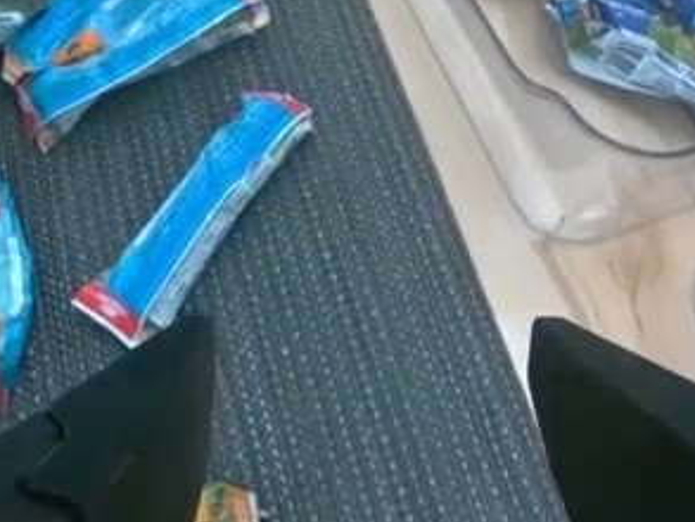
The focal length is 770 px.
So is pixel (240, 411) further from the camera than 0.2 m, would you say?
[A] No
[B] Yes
[B]
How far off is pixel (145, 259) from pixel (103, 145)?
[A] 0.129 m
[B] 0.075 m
[B]
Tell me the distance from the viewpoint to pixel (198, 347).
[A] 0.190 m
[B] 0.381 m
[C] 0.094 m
[C]
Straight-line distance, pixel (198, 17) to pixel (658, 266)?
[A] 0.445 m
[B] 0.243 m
[B]
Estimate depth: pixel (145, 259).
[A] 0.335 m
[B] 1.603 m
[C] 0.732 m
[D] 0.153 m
[A]
